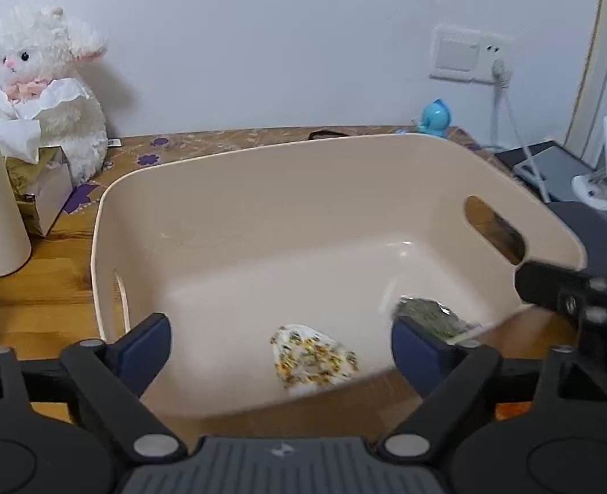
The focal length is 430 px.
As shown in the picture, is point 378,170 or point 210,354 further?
point 378,170

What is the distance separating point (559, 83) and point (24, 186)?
36.00 inches

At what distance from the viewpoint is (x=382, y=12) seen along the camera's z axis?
0.559 m

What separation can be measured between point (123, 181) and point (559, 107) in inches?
33.29

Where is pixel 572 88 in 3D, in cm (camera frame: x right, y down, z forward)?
(57.0, -31.7, 71.9)

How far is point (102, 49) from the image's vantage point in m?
0.426

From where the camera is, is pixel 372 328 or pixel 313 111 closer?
pixel 372 328

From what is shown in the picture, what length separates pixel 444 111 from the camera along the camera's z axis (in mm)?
592

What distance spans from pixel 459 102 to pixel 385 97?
149 mm

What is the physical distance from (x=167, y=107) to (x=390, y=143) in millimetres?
369

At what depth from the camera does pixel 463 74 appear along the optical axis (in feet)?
2.130

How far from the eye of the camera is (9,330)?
0.299 meters

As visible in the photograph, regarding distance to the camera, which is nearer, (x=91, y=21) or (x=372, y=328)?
(x=372, y=328)

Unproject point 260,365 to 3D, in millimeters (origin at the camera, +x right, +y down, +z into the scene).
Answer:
(-31, 88, 306)

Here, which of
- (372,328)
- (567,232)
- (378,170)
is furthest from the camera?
(378,170)

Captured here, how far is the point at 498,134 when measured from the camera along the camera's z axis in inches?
29.52

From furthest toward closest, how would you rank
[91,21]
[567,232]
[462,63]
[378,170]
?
[462,63], [91,21], [378,170], [567,232]

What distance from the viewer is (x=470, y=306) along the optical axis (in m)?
0.355

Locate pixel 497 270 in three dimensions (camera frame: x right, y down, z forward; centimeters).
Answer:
(16.2, 2.1, 33.0)

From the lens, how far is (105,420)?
0.065m

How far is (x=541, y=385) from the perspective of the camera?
7.6cm

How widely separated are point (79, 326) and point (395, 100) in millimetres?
569

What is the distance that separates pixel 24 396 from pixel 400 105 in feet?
2.255
